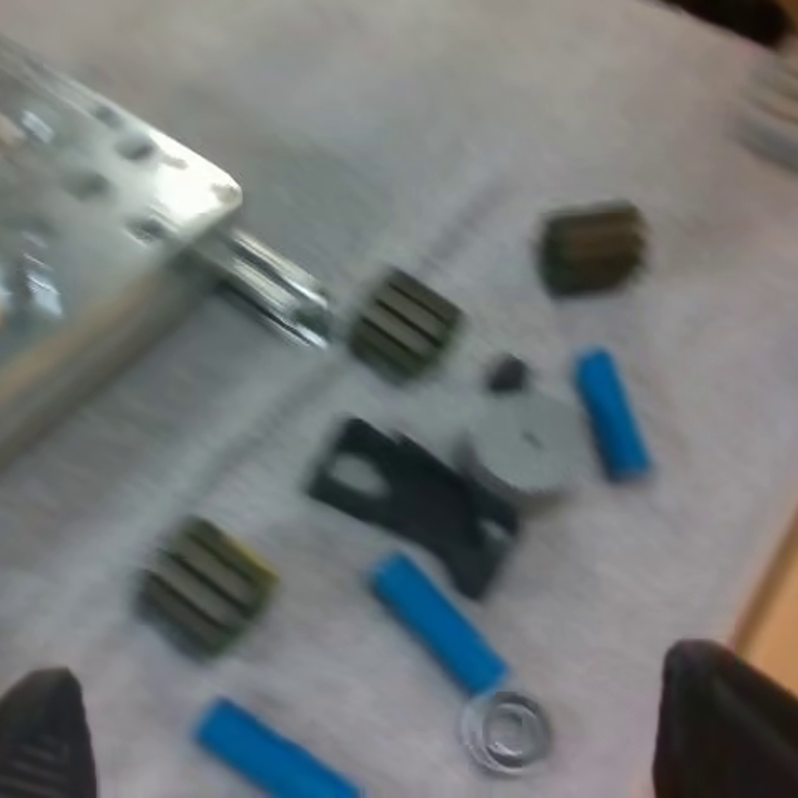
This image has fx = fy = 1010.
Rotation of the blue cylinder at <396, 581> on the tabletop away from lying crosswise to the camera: 47°
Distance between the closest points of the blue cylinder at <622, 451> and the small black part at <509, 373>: 2 cm
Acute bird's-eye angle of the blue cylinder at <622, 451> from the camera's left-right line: 79°
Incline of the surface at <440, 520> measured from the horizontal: 11°
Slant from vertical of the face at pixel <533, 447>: 87°
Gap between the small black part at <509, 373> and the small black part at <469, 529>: 5 cm
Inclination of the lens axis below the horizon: 56°
